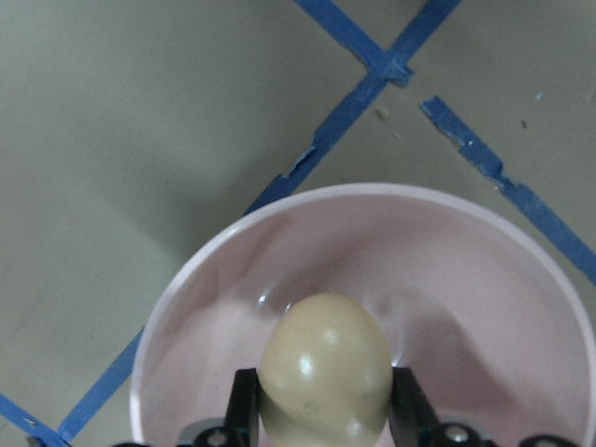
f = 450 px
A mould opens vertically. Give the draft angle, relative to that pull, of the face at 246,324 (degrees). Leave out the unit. 65
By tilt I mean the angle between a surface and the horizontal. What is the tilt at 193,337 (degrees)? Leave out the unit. 56
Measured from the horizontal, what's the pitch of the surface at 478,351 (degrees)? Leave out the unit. 39
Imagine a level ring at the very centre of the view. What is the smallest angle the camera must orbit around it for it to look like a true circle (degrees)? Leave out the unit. 11
